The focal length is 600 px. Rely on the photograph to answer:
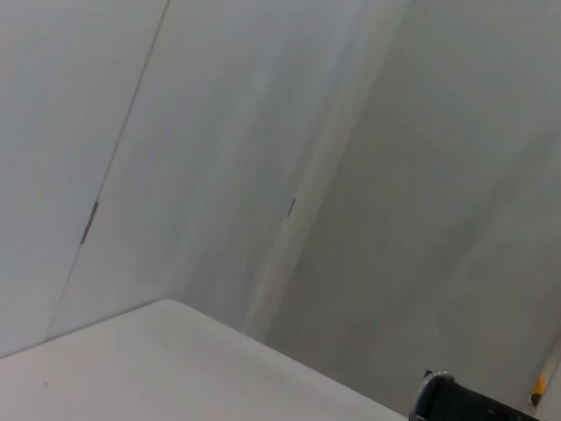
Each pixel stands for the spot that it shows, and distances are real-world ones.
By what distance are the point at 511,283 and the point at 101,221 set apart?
4.093 ft

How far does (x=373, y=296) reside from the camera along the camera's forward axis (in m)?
1.60

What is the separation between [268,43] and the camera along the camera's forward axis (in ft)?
2.47

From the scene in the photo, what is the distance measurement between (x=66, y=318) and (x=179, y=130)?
0.705 feet

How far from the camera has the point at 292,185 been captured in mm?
1196

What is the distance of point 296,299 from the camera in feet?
5.37

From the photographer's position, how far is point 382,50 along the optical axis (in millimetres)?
1514

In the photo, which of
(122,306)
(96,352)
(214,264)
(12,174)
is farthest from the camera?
(214,264)

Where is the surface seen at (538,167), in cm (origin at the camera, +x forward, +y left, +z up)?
(153.1, -63.5, 10.6)

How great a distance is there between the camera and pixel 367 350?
1.60m

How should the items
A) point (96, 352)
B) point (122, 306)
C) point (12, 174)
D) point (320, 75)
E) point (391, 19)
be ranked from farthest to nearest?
point (391, 19), point (320, 75), point (122, 306), point (96, 352), point (12, 174)

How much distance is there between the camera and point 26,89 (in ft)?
1.29

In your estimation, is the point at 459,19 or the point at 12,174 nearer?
the point at 12,174

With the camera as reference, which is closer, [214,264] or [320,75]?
[214,264]

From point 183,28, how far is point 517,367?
1.32 metres

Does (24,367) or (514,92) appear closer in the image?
(24,367)

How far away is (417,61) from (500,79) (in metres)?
0.21

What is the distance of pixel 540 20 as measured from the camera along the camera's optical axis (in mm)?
1527

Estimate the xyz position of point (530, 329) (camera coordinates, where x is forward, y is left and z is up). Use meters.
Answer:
(1.536, -0.616, -0.295)

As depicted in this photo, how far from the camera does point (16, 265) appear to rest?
1.501 feet

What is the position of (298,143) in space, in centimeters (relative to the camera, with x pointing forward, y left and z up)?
(110.0, -3.3, 12.1)

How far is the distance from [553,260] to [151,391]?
126.2 cm

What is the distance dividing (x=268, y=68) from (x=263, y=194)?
278 millimetres
